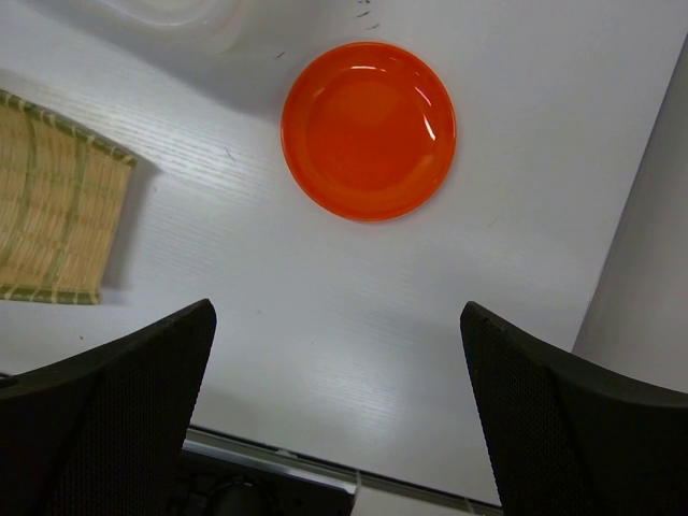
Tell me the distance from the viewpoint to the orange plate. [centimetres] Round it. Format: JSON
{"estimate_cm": 37}
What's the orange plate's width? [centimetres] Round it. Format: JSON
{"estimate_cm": 15}
